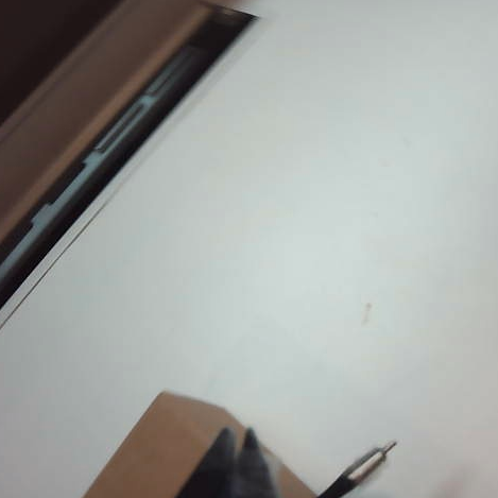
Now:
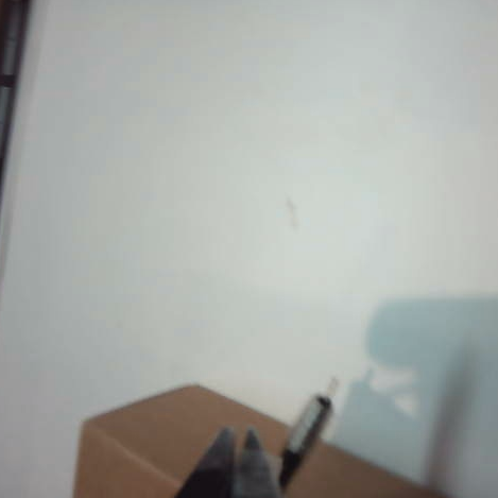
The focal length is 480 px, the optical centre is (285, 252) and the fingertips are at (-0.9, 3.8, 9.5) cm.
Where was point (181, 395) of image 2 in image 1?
[214, 409]
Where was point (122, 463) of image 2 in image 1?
[186, 436]
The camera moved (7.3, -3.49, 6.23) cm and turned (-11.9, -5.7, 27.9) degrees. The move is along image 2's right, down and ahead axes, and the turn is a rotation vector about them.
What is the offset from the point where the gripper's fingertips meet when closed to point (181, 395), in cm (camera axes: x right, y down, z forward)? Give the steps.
Same point in image 1: (214, 409)
Lens distortion: small
With the camera's turn undone = (214, 409) rotated by (11.9, 5.7, -27.9) degrees = (317, 310)
Disparity in x = 317 - 181 = 136 px
Pixels from centre = 317 - 285 = 32 px
Depth = (focal length × move right - pixels from centre × move ahead) / disparity = (480 × 7.3 - 32 × 6.23) / 136 = (3504 - 199.36) / 136 = 3304.64 / 136 = 24.3 cm
Right of the camera = (x - centre x) × depth / focal length = (181 - 285) × 24.3 / 480 = -5.3 cm
Down from the camera = (y - centre y) × depth / focal length = (395 - 252) × 24.3 / 480 = 7.2 cm
Offset = (right, down, depth) - fingertips = (-5.3, 7.2, 24.3) - (-0.9, 3.8, 9.5) = (-4.4, 3.4, 14.8) cm
Between the fingers? no
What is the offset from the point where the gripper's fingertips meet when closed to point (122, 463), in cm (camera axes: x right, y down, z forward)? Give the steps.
Same point in image 1: (186, 436)
Lens distortion: small
With the camera's turn undone = (186, 436) rotated by (11.9, 5.7, -27.9) degrees = (305, 343)
Disparity in x = 305 - 122 = 183 px
Pixels from centre = 305 - 285 = 20 px
Depth = (focal length × move right - pixels from centre × move ahead) / disparity = (480 × 7.3 - 20 × 6.23) / 183 = (3504 - 124.6) / 183 = 3379.4 / 183 = 18.5 cm
Right of the camera ≈ -6.2 cm
Down from the camera ≈ 8.0 cm
Offset = (right, down, depth) - fingertips = (-6.2, 8.0, 18.5) - (-0.9, 3.8, 9.5) = (-5.3, 4.2, 9.0) cm
Between the fingers? no
